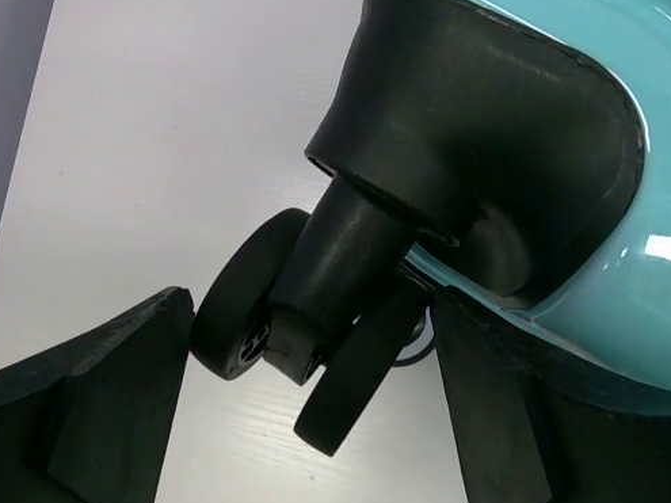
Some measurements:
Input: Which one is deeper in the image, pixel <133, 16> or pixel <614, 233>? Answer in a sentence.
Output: When pixel <614, 233> and pixel <133, 16> are compared by camera distance, the farther is pixel <133, 16>.
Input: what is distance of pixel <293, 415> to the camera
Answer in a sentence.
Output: From where the picture was taken, pixel <293, 415> is about 337 millimeters away.
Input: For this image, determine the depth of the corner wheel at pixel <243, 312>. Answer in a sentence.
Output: The distance from the camera to the corner wheel at pixel <243, 312> is 133 millimeters.
